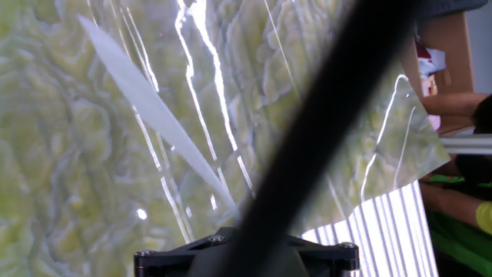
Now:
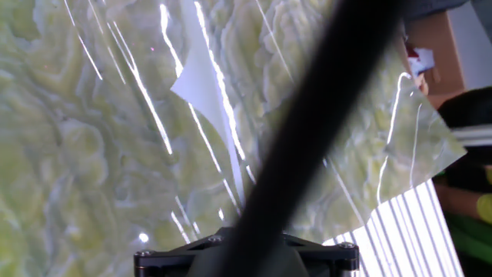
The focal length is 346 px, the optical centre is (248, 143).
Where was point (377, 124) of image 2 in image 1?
[371, 124]
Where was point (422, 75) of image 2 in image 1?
[432, 76]
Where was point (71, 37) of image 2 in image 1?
[88, 23]
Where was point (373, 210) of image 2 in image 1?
[357, 206]
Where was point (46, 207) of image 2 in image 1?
[53, 177]
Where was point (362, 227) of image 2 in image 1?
[343, 221]
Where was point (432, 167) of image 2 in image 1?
[417, 170]
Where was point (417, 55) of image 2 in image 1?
[428, 56]
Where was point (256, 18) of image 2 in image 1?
[262, 14]
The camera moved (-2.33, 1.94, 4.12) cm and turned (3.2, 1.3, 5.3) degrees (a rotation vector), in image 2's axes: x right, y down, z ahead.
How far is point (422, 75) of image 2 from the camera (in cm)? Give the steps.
In image 1: (432, 76)
Lens distortion: small
Corrected for the turn = (432, 76) rotated by (-3.2, -1.3, -5.3) degrees = (414, 81)
Disparity in x = 414 − 422 = -8 px, too small to triangulate
Depth by eye ≈ 189.5 cm
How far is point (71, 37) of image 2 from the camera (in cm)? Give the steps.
In image 1: (88, 23)
Lens distortion: small
Corrected for the turn = (88, 23) rotated by (-3.2, -1.3, -5.3) degrees = (72, 58)
Disparity in y = 58 − 37 = 21 px
Pixels from centre = 58 − 143 = -85 px
Depth = (focal length × move down − pixels from centre × move ahead) / disparity = (346 × 1.94 − (-85) × 4.12) / 21 = (671.24 − (-350.2)) / 21 = 1021.44 / 21 = 48.6 cm
